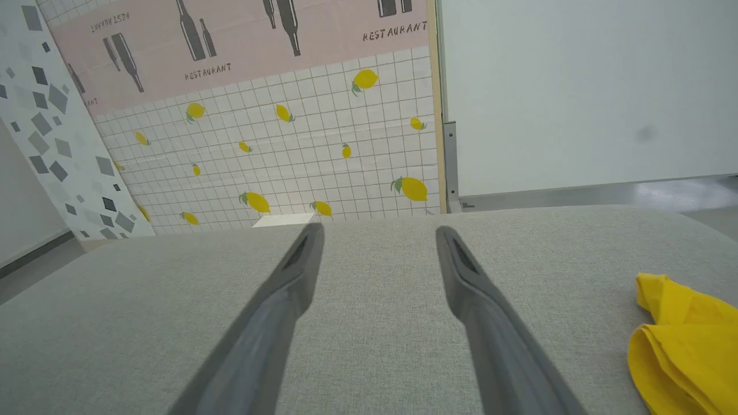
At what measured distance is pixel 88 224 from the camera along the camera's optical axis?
1326 mm

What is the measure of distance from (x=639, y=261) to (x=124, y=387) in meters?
0.49

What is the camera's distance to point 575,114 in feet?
3.09

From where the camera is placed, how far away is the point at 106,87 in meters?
0.97

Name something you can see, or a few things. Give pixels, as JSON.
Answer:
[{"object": "crumpled garment", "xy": [680, 352]}]

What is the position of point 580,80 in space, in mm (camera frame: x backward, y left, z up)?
(-896, -680, 403)

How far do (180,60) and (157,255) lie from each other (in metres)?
0.72

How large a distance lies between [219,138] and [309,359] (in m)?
0.96

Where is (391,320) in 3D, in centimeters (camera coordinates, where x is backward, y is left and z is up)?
(-25.3, -1.9, -10.3)

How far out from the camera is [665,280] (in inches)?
7.70

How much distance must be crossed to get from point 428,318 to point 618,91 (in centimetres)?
109.5

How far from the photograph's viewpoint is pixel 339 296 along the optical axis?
0.29m

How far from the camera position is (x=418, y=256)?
339 millimetres

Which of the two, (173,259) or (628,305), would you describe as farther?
(173,259)

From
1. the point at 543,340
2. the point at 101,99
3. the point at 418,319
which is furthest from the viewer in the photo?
the point at 101,99

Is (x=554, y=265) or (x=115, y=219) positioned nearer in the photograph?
(x=554, y=265)

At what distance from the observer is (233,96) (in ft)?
3.00

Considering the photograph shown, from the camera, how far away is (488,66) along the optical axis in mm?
923
